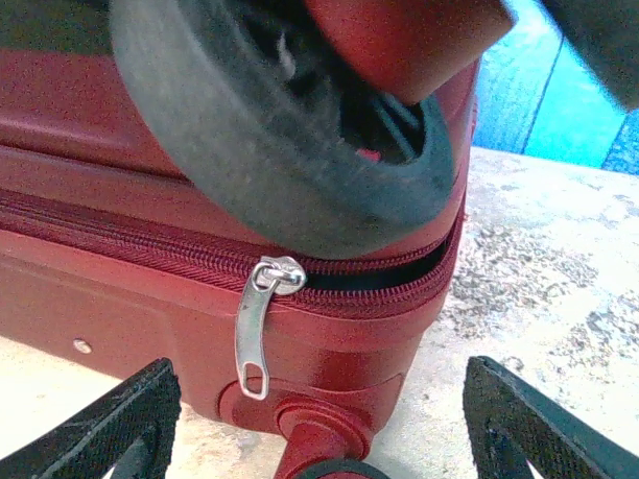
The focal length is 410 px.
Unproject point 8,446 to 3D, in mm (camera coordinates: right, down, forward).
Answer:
(-154, 102, 199)

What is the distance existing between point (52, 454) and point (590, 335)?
31.7 cm

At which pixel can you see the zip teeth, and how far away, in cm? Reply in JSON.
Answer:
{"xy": [138, 247], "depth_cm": 13.4}

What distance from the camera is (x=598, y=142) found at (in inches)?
19.64

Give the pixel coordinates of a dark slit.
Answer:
(389, 271)

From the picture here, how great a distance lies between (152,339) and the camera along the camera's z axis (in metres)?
0.174

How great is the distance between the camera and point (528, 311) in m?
0.295

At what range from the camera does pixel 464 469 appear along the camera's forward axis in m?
0.203

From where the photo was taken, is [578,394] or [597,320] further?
[597,320]

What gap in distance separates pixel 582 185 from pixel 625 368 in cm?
26.8

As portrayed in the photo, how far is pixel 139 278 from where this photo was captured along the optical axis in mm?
137

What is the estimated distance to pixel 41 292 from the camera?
179 millimetres

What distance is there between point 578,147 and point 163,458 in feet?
1.891

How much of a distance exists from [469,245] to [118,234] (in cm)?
29.7

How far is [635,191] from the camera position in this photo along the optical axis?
0.455 m

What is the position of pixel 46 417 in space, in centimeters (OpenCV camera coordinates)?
(-14.4, 9.4, 21.1)

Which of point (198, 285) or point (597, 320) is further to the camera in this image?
point (597, 320)

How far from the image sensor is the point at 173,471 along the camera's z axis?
19.4 centimetres

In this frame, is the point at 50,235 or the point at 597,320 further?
the point at 597,320
